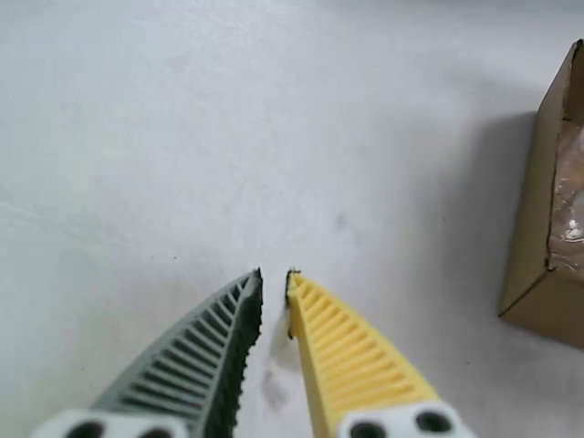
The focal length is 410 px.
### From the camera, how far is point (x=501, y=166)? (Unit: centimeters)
24

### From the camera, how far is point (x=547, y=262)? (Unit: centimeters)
15

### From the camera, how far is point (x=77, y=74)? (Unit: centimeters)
32

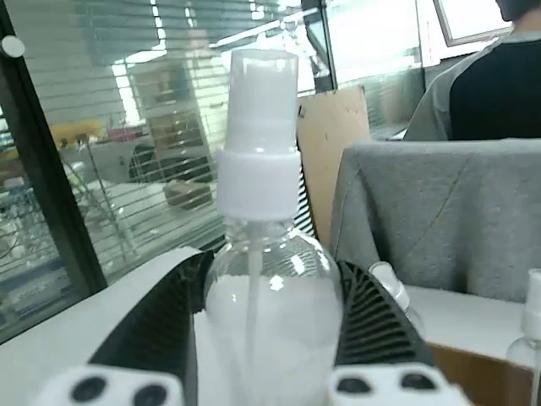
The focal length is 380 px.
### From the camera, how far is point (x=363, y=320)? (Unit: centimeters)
10

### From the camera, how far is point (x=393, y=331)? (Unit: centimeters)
9

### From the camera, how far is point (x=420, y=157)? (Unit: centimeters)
49

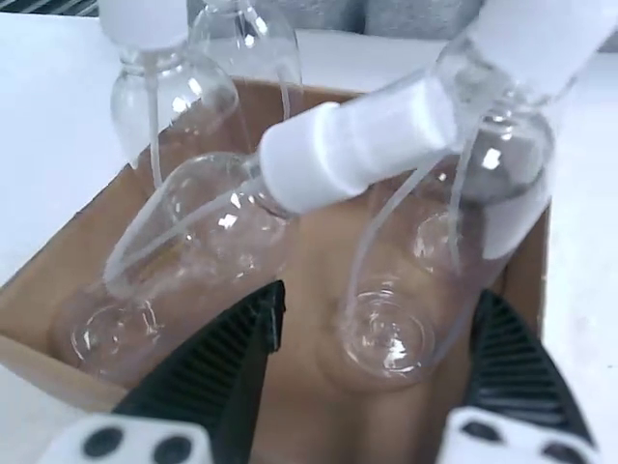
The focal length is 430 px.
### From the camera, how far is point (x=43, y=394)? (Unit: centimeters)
17

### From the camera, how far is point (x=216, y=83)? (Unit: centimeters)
16

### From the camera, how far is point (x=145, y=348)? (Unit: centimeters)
17

